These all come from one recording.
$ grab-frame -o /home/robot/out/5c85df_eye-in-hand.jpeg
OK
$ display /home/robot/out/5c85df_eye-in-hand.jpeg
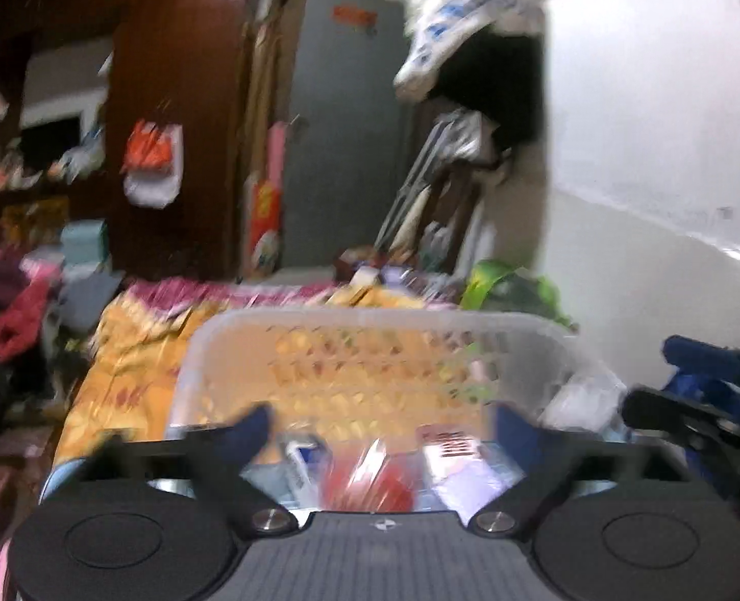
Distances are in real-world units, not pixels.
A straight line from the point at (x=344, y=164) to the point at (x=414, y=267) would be 1.16m long.
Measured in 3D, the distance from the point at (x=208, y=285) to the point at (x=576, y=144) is 1.17m.
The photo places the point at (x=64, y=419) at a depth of 0.59m.
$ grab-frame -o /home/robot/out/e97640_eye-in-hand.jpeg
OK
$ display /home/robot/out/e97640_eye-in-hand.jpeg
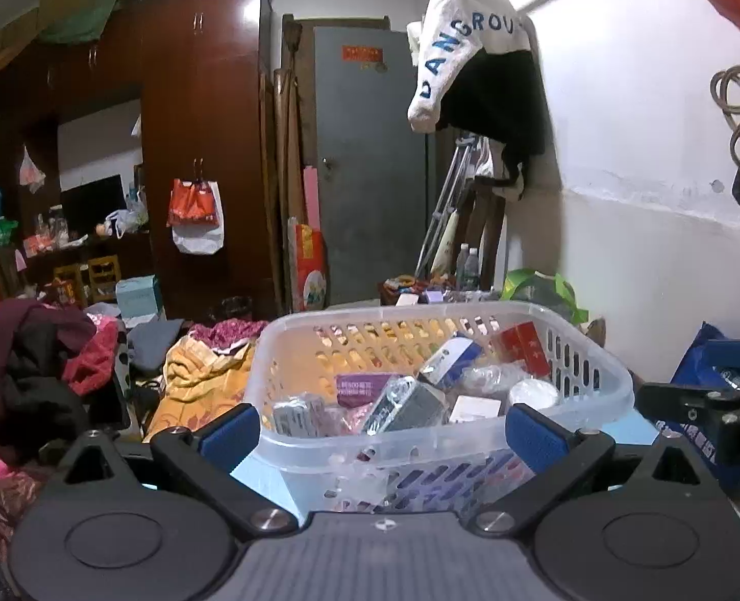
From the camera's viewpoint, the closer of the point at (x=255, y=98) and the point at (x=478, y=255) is the point at (x=478, y=255).
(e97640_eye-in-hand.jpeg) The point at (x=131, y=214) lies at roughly 2.16m from the camera.
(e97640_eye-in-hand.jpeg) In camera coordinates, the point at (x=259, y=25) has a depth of 1.80m.
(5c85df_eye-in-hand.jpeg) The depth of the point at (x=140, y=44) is 1.49m.
